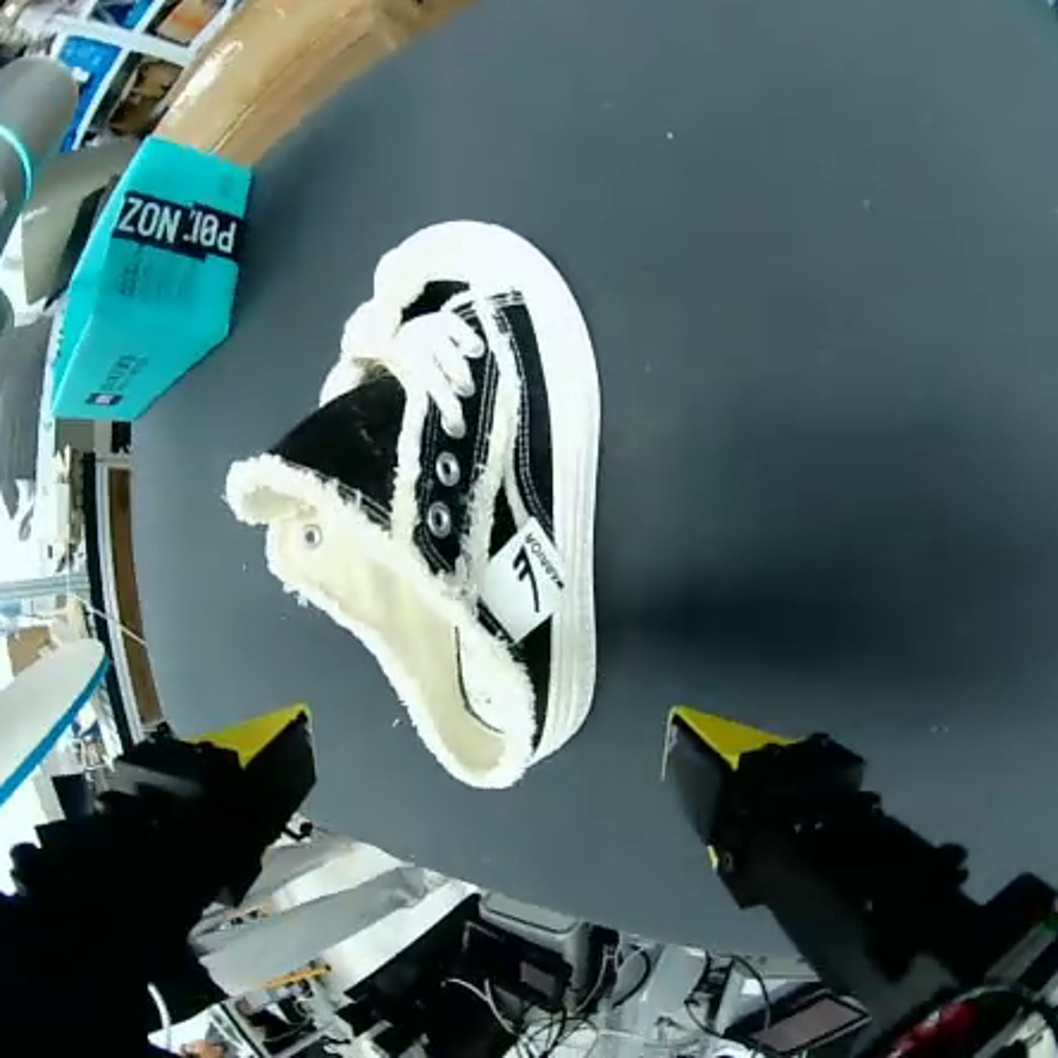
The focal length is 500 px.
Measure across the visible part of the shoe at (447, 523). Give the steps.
True size ≈ 14.7 cm
Edges: (337, 620), (597, 392)
Size in pixels = √((597 − 337)² + (620 − 392)²) = 346 px
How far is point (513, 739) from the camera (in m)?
0.188
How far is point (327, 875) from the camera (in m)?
1.519
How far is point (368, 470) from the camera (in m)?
0.150
